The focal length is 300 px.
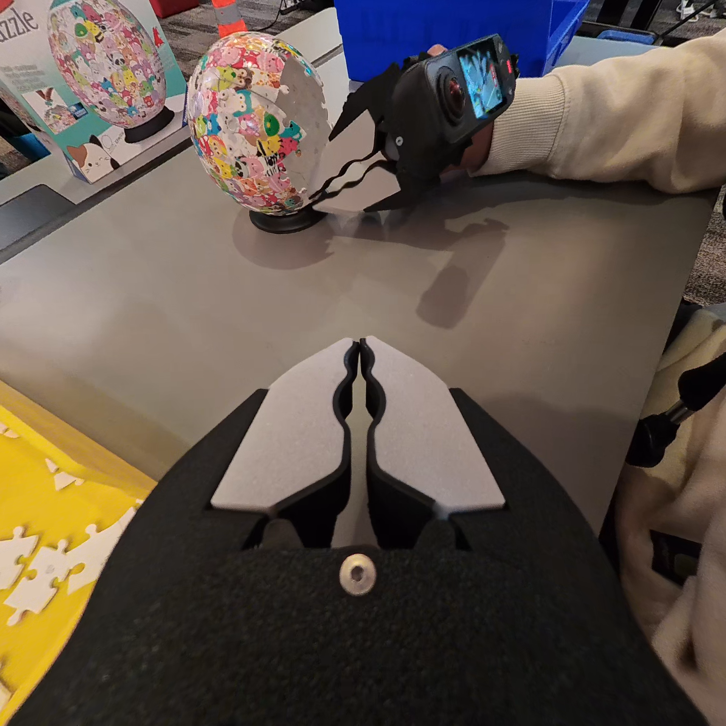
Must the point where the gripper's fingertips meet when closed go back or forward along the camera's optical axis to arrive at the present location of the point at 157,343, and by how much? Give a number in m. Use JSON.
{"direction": "forward", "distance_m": 0.119}

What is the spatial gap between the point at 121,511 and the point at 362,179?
1.008 ft

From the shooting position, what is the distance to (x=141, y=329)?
27.1cm

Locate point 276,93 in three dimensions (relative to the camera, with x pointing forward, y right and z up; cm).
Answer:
(21.9, -6.2, 19.4)

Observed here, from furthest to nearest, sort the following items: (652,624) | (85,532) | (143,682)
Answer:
(85,532), (652,624), (143,682)

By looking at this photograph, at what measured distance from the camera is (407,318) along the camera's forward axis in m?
0.255

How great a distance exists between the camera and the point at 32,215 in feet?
1.212

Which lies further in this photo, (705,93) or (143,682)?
(705,93)

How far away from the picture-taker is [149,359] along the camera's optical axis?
0.837ft

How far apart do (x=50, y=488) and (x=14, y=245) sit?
314 mm

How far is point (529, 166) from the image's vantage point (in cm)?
30.5

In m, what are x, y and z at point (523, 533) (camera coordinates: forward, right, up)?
(0.058, 0.031, -0.033)

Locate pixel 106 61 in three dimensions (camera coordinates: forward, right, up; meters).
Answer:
(0.353, -0.298, 0.349)

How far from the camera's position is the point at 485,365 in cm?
22.9

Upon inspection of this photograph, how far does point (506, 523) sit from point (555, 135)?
1.141 ft

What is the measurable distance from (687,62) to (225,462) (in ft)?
1.401

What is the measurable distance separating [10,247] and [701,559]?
2.110ft

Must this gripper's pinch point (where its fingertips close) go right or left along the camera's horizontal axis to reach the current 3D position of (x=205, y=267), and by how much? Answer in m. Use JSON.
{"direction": "left", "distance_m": 0.155}

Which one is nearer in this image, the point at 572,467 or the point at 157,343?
the point at 572,467

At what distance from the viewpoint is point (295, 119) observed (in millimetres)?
231

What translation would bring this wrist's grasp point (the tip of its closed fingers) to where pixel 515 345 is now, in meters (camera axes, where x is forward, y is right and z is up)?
(0.091, 0.119, 0.004)

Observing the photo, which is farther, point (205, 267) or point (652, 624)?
point (205, 267)

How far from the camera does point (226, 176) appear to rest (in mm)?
254

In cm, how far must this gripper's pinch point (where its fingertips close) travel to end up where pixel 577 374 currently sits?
17.4

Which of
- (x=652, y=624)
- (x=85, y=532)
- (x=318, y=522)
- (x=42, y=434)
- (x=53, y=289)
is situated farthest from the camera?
(x=53, y=289)

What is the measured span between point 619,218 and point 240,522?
39.2cm

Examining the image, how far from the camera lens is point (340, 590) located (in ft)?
0.155
